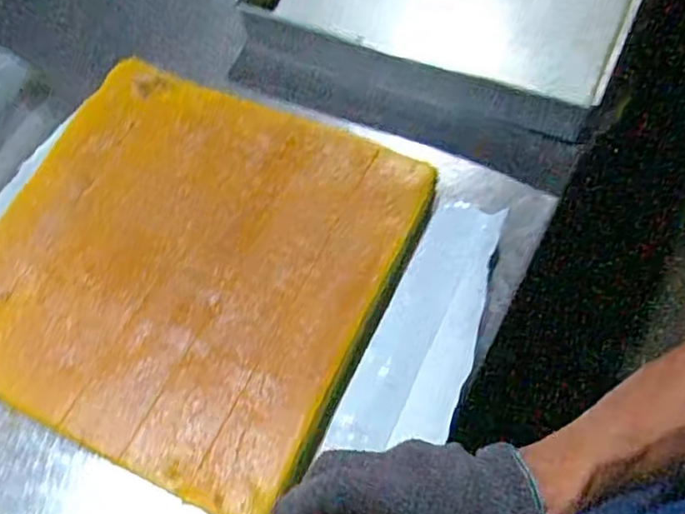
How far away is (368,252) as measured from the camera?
0.65 metres

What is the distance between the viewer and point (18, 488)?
1.835 ft

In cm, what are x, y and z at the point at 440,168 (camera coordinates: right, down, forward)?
(10.7, -9.6, 69.5)

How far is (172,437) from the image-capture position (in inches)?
21.87

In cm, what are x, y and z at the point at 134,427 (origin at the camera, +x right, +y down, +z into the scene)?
(-19.6, 16.1, 56.0)

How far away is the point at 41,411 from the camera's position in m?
0.56

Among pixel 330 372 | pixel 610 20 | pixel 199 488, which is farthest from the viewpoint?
pixel 610 20

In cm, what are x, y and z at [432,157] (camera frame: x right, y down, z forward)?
(9.9, -11.0, 70.1)

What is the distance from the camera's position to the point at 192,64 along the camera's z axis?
31.02 inches

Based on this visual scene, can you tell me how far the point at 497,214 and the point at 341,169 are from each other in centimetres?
17.2

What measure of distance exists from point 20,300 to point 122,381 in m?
0.15

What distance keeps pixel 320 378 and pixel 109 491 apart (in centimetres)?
22.5

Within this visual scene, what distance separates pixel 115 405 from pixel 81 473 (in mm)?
72

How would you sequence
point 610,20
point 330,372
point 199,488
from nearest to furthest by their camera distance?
point 199,488, point 330,372, point 610,20

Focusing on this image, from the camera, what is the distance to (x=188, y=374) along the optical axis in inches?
23.02

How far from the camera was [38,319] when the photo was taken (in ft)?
2.00

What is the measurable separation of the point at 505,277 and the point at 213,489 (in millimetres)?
360

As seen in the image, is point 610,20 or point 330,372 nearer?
point 330,372

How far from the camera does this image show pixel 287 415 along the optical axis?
0.57 meters

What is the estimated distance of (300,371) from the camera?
0.60 m

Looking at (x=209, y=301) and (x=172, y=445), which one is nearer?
(x=172, y=445)

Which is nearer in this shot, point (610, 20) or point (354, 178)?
point (354, 178)

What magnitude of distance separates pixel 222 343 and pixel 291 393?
3.37 inches
